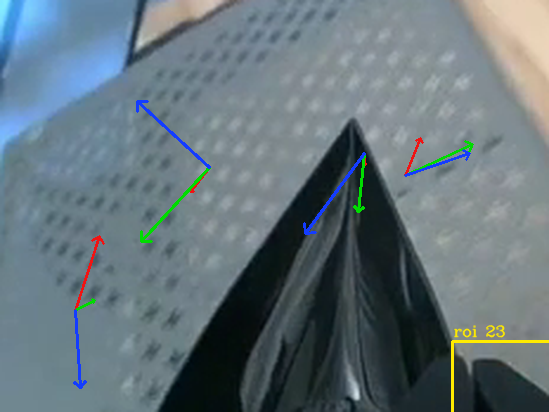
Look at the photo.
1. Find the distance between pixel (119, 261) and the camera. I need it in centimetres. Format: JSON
{"answer_cm": 27.8}
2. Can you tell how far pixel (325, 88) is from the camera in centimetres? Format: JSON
{"answer_cm": 27.8}
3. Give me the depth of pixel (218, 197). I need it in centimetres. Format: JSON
{"answer_cm": 27.0}
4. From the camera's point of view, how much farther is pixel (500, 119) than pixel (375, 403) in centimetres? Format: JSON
{"answer_cm": 11.4}
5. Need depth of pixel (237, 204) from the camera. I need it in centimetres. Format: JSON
{"answer_cm": 26.1}
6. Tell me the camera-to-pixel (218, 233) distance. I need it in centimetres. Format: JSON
{"answer_cm": 25.7}
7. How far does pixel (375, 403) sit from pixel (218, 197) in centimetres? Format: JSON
{"answer_cm": 17.1}
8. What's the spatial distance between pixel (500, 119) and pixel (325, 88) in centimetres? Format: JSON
{"answer_cm": 7.8}
